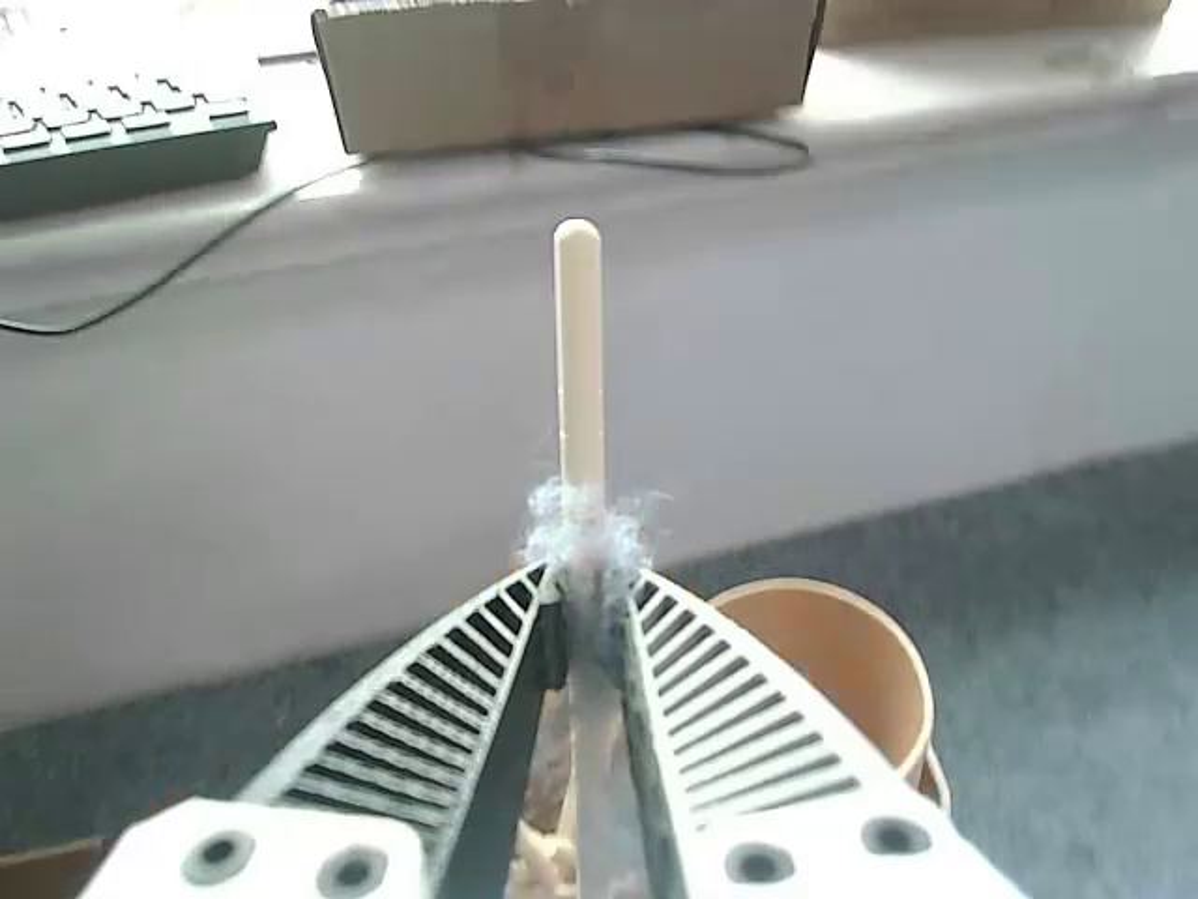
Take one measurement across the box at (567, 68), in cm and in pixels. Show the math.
Real size: about 17.9 cm
Endpoints: (329, 85), (810, 52)
Apparent size = sqrt((810 - 329)^2 + (85 - 52)^2) = 482 px
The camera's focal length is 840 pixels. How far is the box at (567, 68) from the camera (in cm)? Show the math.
Depth = focal length * real size / apparent size = 840 * 17.9 / 482 = 31.2 cm
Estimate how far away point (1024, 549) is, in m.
0.53
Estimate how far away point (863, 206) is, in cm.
40.7
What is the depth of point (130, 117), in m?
0.30
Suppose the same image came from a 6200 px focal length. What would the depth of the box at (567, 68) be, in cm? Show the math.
Depth = focal length * real size / apparent size = 6200 * 17.9 / 482 = 230.2 cm
